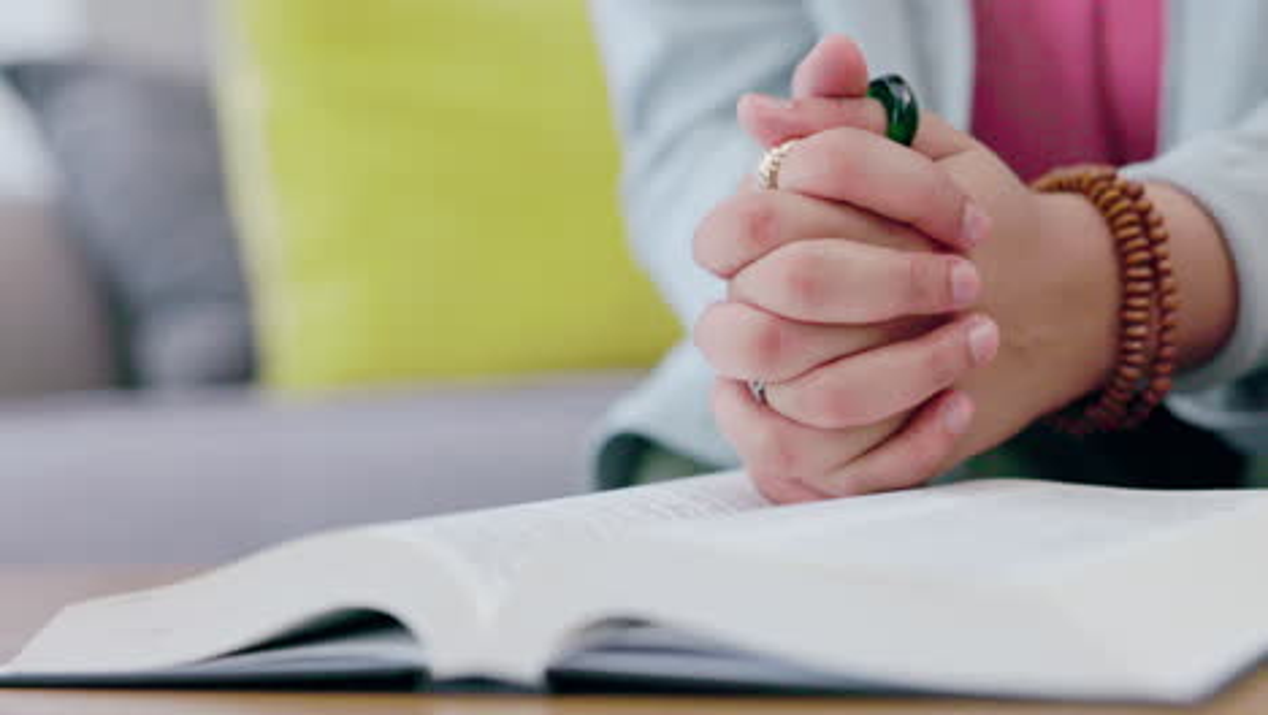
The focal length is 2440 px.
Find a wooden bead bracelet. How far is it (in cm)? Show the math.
Position in the image: (1133, 304)
Endpoints: (1112, 169), (1133, 426)
Size in pixels = √((1133 - 1112)² + (426 - 169)²) = 258 px
Real size ≈ 5.9 cm
Depth = focal length · real size / size in pixels = 2440 · 5.9 / 258 = 55.8 cm
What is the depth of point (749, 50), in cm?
68.5
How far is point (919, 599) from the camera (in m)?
0.383
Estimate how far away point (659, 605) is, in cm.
39.4
